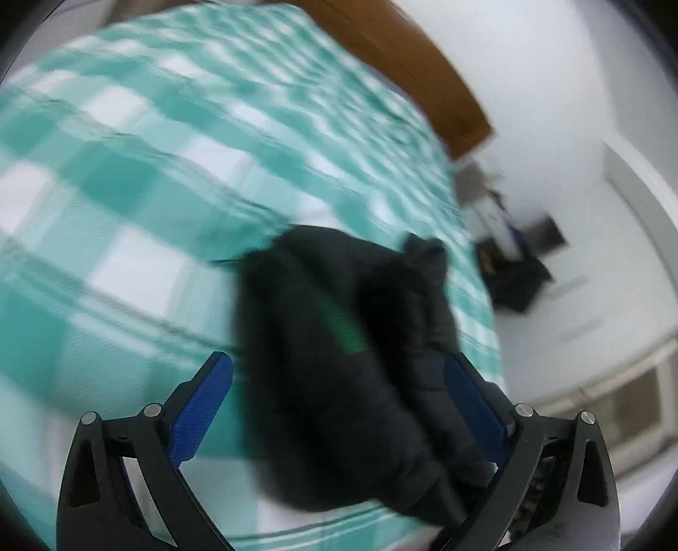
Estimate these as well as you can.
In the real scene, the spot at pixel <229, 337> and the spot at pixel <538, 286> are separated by 259 centimetres, point to point.
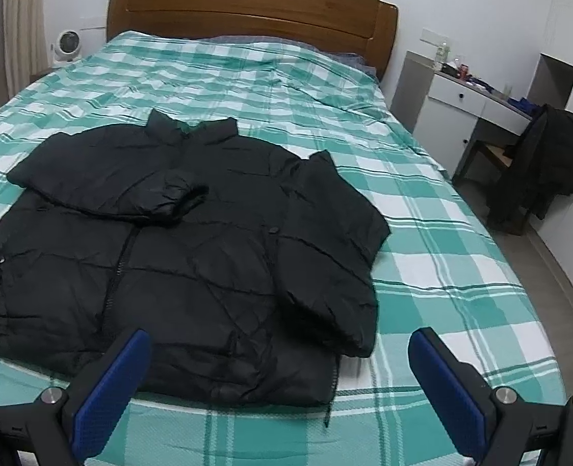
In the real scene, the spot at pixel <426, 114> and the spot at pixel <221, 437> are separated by 193 centimetres, point to point.
